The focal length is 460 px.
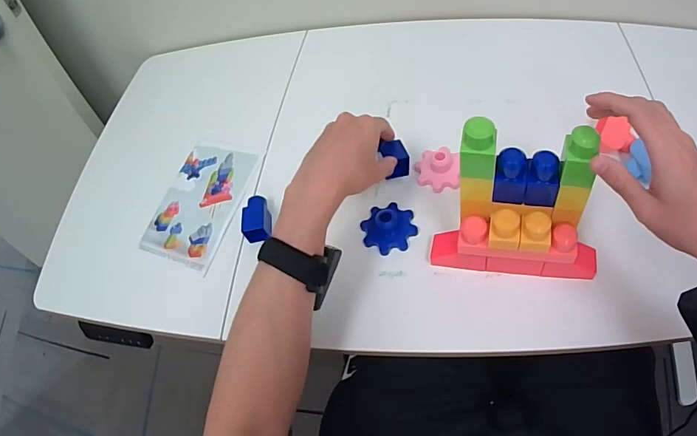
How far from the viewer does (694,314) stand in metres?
0.313

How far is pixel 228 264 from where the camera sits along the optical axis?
58.6 cm

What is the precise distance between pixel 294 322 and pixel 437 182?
272mm

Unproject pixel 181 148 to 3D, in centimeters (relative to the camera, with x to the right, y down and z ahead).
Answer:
(-28.5, -11.5, 72.7)

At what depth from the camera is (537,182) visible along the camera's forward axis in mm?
405

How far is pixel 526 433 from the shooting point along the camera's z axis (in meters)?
0.453

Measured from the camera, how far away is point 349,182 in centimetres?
44.9

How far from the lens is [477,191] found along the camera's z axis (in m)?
0.429

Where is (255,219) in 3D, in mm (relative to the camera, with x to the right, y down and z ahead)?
(-121, 2, 581)

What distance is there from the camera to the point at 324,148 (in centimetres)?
46.2

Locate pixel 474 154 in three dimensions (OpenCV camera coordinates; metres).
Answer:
(0.112, -0.056, 0.391)

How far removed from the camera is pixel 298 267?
0.418 m

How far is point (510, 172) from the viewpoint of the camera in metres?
0.405

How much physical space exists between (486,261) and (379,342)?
0.152 m

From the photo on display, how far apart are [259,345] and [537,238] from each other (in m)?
0.287

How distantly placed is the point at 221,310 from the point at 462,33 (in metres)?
0.603

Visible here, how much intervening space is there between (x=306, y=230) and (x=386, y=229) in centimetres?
14.2

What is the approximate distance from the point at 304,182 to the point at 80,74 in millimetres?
959
